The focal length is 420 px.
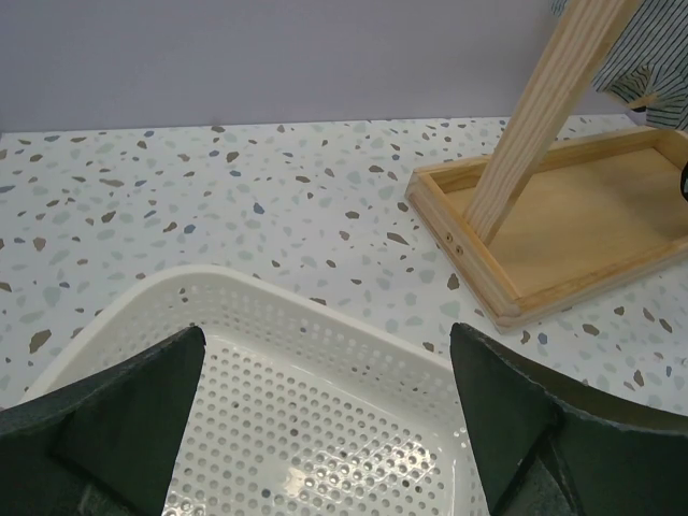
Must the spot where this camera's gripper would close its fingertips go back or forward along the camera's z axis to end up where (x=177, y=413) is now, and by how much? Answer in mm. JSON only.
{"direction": "back", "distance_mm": 25}

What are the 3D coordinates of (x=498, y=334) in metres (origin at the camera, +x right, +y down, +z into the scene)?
(0.170, 0.085, 0.482)

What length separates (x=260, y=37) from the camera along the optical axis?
55.5 cm

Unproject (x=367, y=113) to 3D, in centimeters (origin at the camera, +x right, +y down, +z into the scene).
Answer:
(2.7, -24.7, 69.7)

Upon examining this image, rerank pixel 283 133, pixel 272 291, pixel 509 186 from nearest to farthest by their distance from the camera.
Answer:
pixel 272 291, pixel 509 186, pixel 283 133

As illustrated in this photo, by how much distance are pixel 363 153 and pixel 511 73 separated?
1.003 ft

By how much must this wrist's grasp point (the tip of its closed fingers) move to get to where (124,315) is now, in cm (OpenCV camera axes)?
(-17.6, 2.0, 19.0)

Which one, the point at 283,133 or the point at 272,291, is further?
the point at 283,133

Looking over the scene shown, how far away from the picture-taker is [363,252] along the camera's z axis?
0.53 metres

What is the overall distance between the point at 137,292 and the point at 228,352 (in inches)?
4.24

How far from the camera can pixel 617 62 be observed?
44.2 centimetres

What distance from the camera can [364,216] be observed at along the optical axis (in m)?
0.56

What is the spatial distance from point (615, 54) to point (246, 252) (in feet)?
1.51

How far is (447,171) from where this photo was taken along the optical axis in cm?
58.2

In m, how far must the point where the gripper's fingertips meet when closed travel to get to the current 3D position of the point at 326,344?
0.24

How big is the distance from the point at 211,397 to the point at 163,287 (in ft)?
0.36

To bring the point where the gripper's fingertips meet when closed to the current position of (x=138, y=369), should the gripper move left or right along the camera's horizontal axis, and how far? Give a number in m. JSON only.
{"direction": "left", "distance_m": 0.044}

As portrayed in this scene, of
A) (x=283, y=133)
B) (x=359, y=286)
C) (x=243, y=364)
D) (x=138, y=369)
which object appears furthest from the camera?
(x=283, y=133)

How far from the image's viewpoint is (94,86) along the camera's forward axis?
0.54 m

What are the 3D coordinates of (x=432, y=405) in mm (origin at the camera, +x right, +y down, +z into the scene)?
(74, 131, 379)

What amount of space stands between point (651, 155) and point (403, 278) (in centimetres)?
60.9

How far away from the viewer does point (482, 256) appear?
0.48 metres

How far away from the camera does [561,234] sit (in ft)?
1.97

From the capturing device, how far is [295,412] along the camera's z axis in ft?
1.26

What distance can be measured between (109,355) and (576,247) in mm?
581

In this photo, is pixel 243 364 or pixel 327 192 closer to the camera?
pixel 243 364

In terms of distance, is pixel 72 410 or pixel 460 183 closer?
pixel 72 410
